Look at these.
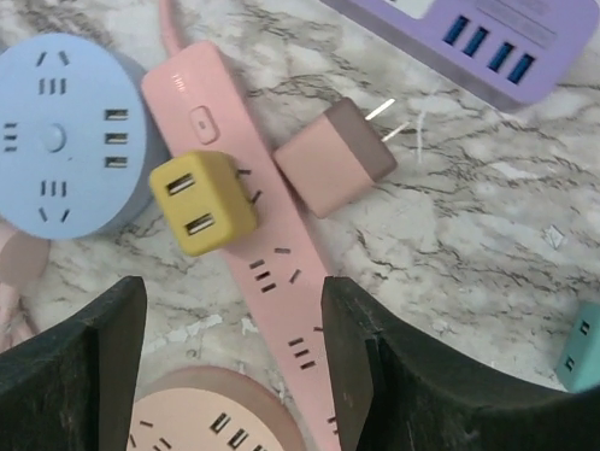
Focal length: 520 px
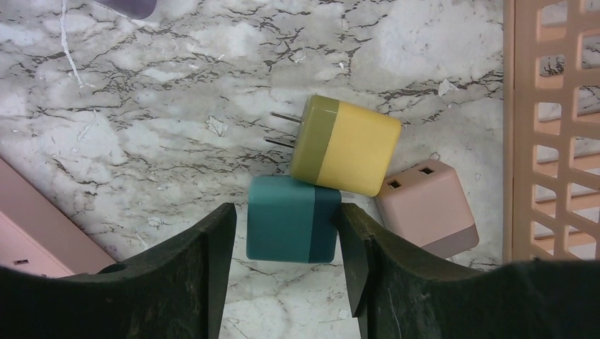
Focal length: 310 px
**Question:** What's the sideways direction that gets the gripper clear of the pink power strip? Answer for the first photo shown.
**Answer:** right

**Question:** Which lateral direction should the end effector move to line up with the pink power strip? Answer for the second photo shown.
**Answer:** left

